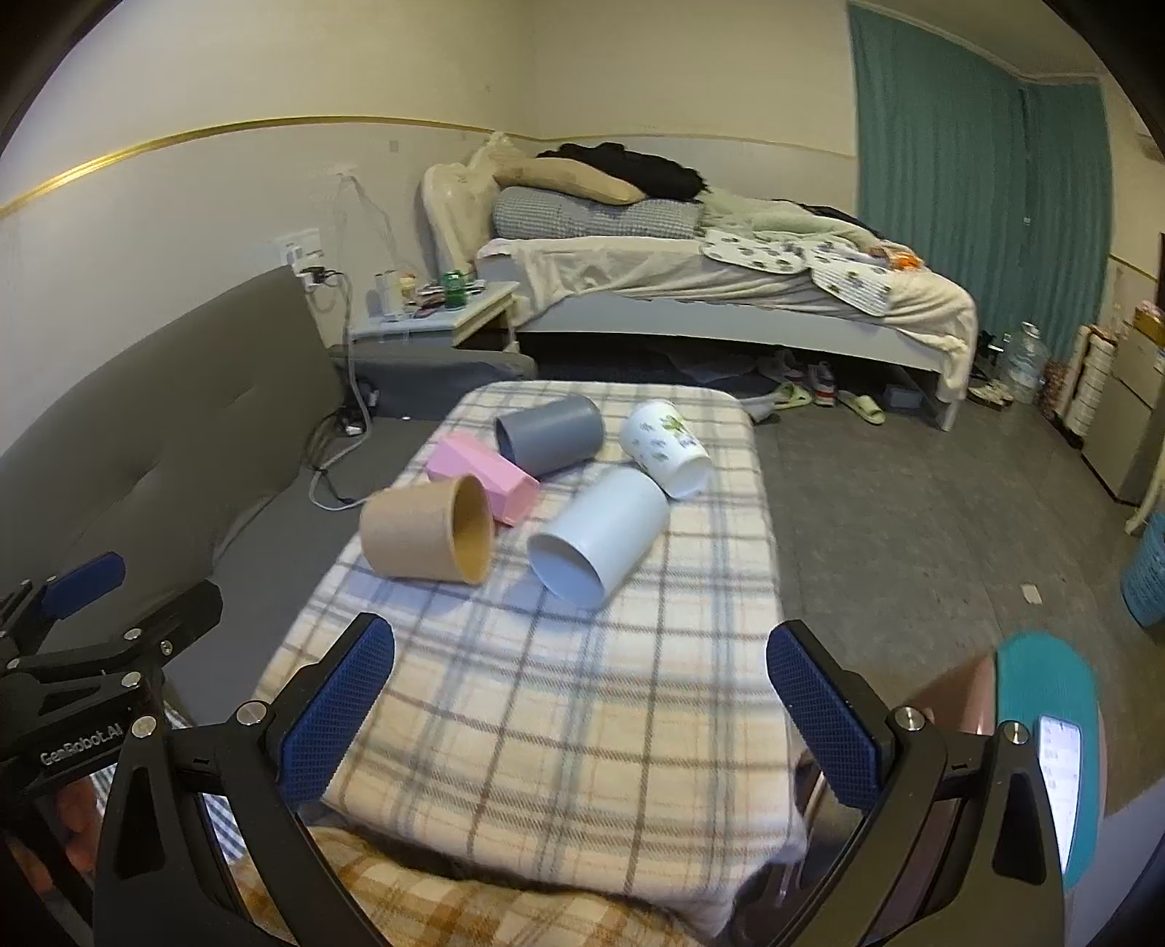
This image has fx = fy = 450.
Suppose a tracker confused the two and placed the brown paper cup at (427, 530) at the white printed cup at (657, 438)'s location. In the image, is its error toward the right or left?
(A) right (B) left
A
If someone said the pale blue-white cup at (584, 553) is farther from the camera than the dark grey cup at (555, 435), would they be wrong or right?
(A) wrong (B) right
A
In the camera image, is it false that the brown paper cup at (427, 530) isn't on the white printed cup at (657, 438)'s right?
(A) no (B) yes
A
